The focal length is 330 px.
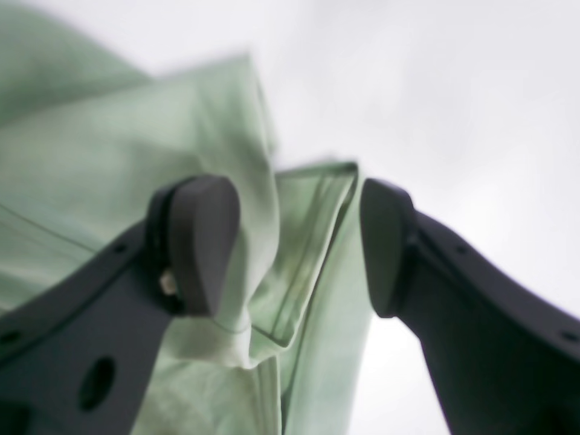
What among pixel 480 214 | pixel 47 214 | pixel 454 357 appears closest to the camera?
pixel 454 357

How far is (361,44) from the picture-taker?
159 millimetres

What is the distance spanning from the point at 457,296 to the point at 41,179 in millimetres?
146

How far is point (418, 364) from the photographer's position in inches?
7.68

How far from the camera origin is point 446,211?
0.180 m

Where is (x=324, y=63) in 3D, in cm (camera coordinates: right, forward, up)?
(1.6, 15.9, 7.4)

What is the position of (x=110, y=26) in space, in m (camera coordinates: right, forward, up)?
(-0.074, 0.137, 0.079)

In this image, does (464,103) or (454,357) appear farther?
(464,103)

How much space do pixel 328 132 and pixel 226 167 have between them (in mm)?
57

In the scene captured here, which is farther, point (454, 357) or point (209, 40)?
point (209, 40)

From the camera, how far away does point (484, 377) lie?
62 mm

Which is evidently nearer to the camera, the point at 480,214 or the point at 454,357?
the point at 454,357

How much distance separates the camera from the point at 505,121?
175 mm

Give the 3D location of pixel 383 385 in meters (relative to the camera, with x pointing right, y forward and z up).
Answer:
(0.054, 0.189, -0.096)

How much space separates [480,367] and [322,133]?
12.5 cm

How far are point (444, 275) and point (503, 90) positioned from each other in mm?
149

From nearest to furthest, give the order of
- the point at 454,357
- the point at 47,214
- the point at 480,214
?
the point at 454,357 → the point at 47,214 → the point at 480,214

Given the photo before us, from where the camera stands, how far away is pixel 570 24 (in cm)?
16.8

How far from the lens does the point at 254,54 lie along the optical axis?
0.499ft

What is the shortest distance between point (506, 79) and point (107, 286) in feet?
0.658

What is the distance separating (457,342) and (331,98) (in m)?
0.127

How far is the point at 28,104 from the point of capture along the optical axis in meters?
0.125

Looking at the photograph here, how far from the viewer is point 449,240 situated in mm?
80
